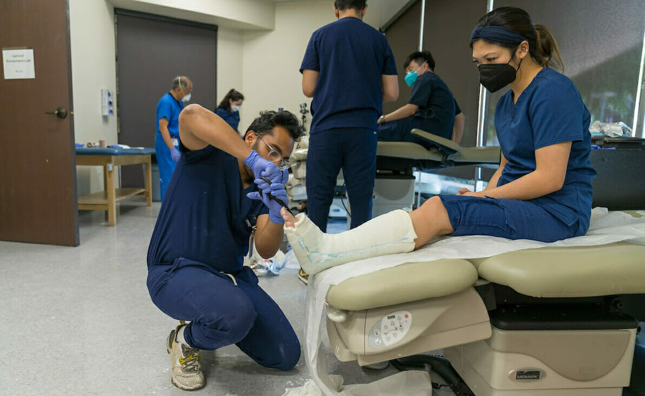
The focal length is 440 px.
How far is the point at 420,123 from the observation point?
2.78 m

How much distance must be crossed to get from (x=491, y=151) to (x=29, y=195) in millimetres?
3075

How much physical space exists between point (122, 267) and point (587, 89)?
3245 mm

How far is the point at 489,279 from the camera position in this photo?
3.36 feet

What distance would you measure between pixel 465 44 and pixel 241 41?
139 inches

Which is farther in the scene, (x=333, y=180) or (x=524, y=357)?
(x=333, y=180)

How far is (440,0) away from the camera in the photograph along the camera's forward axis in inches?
204

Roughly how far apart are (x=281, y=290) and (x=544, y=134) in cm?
143

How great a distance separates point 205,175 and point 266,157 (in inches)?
8.1

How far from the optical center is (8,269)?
2.41m

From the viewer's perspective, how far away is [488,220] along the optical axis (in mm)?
1199

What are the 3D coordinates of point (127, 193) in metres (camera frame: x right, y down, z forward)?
(-1.97, -0.05, 4.40)

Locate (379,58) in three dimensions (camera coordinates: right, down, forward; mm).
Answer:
(274, -669, 2094)

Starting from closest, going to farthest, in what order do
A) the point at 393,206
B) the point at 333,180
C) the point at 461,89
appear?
1. the point at 333,180
2. the point at 393,206
3. the point at 461,89

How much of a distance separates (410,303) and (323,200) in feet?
3.68

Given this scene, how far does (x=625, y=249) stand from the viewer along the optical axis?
106cm

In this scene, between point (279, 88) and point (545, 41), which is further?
point (279, 88)

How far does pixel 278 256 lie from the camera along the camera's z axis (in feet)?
8.45

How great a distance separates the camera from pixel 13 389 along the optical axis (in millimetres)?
1254

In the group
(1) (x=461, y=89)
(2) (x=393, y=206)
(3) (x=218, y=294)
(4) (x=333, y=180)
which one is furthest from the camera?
(1) (x=461, y=89)

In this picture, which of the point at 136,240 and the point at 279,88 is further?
the point at 279,88

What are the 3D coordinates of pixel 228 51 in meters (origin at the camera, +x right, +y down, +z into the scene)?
(-1.41, -2.19, 6.54)

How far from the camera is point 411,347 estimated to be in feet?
3.32
